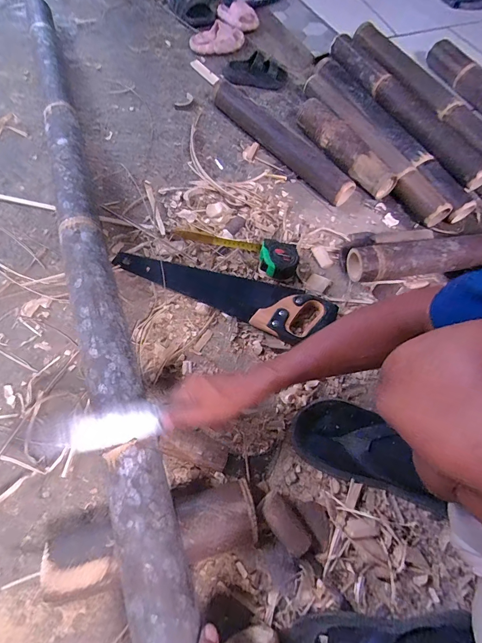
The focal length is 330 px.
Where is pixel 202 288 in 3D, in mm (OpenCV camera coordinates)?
(-81, -70, 663)

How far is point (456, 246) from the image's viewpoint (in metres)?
0.673

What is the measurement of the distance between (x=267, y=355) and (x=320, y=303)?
14.4cm

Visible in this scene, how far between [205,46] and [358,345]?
110.0 cm

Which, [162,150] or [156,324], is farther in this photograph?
[162,150]

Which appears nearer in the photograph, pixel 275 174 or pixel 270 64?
pixel 275 174

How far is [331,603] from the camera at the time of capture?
0.468 meters

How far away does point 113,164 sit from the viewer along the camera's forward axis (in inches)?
31.11

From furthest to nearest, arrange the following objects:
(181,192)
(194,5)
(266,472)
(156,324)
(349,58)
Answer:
(194,5)
(349,58)
(181,192)
(156,324)
(266,472)

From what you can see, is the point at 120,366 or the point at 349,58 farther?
the point at 349,58

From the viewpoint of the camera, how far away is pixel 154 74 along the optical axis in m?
0.957

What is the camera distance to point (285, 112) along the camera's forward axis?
0.931 m

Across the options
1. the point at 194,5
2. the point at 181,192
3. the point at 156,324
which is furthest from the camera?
the point at 194,5

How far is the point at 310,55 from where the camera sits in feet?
3.291

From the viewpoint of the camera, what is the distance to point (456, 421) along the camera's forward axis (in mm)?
180

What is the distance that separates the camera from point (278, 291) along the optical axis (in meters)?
0.672

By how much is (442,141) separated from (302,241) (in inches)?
16.28

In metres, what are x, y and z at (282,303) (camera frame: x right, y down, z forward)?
(0.077, -0.036, 0.641)

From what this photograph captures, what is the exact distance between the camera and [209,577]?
1.536 ft

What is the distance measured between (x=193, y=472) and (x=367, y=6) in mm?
1513

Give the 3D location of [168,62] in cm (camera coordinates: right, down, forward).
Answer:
(-22.9, -80.8, 98.3)

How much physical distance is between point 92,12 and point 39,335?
3.784 ft

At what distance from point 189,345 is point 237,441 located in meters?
0.189
